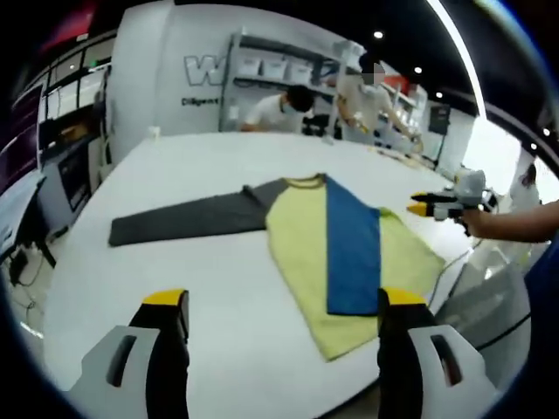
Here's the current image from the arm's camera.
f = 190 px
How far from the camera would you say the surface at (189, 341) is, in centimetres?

17.0 centimetres

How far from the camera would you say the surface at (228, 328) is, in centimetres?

21.4 centimetres

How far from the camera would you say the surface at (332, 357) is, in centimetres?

20.2 centimetres

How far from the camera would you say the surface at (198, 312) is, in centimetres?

22.0 centimetres

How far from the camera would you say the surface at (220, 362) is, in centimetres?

15.9 centimetres

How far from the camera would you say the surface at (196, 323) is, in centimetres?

20.1 centimetres

